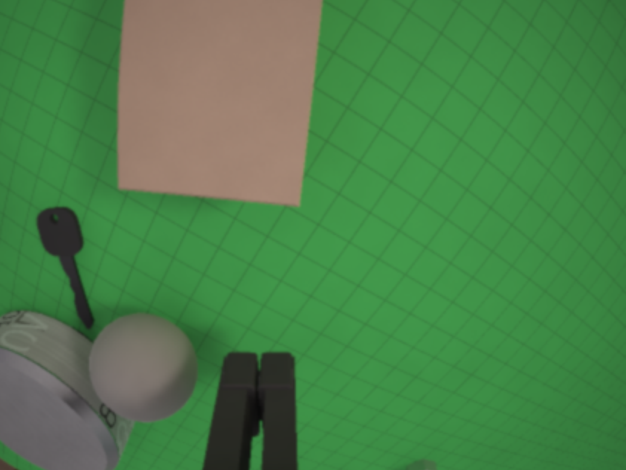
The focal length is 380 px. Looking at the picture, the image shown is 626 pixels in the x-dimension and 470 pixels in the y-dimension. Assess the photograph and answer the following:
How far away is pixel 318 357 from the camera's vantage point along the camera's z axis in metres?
0.147

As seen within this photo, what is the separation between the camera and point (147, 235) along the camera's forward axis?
0.409 feet

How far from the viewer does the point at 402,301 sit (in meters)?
0.138

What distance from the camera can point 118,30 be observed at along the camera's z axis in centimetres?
9.8

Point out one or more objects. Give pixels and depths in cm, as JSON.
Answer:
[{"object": "can", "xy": [43, 396], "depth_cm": 11.0}, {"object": "ball", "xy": [143, 368], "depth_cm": 10.6}, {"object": "block", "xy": [222, 31], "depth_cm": 7.4}, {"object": "key", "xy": [66, 247], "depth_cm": 12.2}, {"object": "nut", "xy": [420, 469], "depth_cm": 17.3}]

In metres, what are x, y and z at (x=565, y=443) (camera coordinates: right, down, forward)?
(0.169, 0.137, 0.190)

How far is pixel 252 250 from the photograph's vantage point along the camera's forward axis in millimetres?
128

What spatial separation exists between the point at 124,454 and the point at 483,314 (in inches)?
7.85

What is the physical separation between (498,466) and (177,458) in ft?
0.623

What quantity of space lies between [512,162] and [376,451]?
0.149m

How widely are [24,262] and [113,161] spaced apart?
65 mm

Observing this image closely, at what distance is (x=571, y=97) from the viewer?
0.363 ft

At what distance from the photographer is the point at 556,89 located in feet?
0.360

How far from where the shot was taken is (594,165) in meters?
0.120

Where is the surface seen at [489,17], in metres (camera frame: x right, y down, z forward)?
(0.058, -0.069, 0.101)
